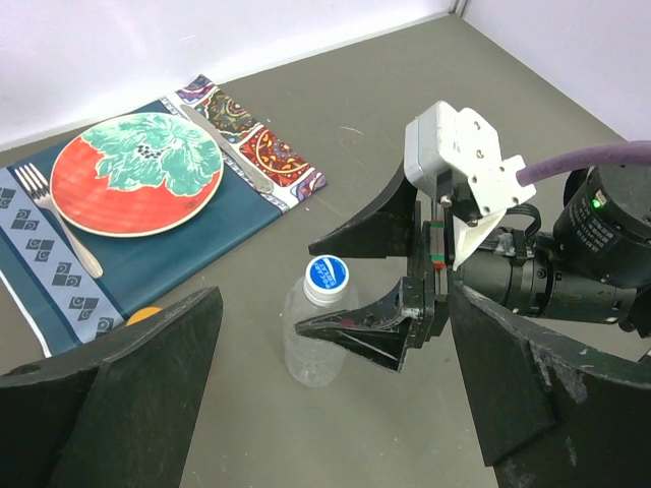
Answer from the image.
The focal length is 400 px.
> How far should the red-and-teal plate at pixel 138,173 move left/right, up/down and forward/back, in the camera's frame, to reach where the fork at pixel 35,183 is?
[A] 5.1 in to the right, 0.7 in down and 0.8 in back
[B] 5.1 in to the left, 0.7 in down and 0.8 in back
B
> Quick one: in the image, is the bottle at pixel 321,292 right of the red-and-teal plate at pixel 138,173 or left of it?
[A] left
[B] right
B
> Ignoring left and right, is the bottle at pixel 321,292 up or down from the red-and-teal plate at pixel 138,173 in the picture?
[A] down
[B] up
A
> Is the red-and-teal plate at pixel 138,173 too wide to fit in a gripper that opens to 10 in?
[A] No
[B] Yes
A
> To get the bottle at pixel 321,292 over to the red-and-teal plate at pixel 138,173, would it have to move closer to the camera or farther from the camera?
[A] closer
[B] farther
B
